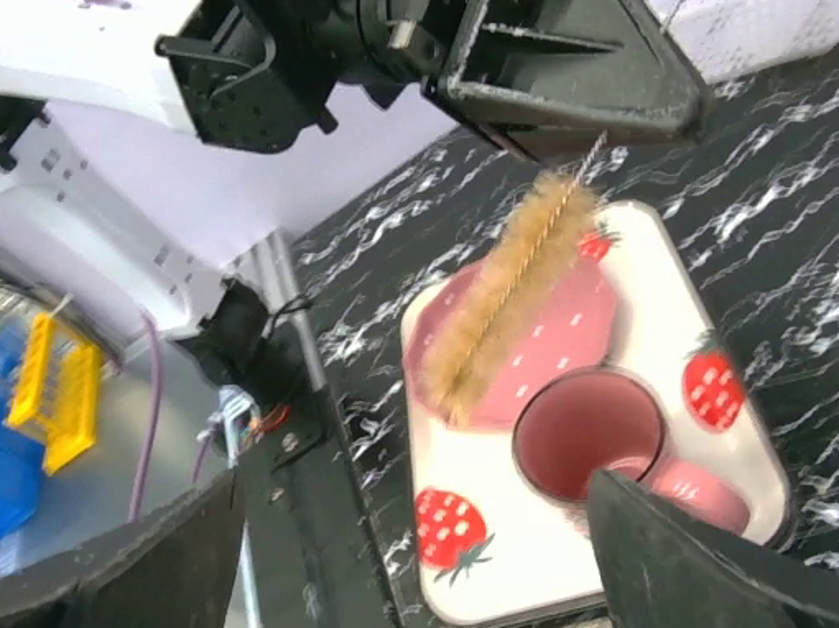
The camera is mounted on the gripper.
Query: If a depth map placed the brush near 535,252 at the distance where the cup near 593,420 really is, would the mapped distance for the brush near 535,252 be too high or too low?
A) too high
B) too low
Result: A) too high
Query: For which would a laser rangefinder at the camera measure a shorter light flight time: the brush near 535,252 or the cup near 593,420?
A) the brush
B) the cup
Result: A) the brush
